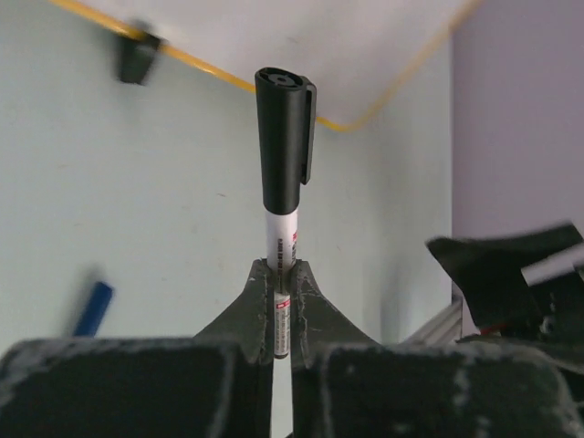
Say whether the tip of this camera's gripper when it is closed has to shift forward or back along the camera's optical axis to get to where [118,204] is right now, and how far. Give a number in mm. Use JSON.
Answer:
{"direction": "forward", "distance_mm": 99}

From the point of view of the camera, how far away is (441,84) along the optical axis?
68.5 centimetres

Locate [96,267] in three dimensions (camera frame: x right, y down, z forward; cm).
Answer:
(-12.0, 3.0, 23.9)

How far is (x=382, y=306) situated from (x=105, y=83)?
1.429 ft

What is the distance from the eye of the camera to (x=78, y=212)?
229 mm

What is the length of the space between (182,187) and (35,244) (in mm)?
101

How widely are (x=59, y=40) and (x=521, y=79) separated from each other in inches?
28.79

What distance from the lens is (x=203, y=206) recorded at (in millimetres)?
300

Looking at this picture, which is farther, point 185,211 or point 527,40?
point 527,40

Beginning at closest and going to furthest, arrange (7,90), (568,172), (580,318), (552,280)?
(7,90)
(580,318)
(552,280)
(568,172)

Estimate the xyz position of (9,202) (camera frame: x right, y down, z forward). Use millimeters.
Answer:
(-148, -9, 203)

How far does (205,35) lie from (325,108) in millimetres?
138

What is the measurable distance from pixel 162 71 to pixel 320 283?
0.260 meters

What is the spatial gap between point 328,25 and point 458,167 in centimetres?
58.3

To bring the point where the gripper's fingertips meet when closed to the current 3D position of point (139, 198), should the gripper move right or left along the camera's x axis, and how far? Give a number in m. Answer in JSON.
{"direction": "left", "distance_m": 0.099}

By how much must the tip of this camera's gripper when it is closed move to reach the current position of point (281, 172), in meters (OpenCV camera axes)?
(-0.001, -0.032, -0.042)

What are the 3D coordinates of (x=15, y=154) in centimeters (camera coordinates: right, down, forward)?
(-14.5, -3.4, 20.4)

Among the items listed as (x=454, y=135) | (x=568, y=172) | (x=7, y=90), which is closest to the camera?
(x=7, y=90)

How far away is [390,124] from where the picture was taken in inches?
21.11

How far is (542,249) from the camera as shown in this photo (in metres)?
0.310

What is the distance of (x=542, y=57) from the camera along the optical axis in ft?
2.194

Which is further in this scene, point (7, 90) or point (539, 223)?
point (539, 223)

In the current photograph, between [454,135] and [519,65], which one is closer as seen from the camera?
[519,65]

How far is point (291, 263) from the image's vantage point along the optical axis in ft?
0.437

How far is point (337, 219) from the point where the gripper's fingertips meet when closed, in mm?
301

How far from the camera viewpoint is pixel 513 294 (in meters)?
0.325

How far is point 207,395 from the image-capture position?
3.2 cm
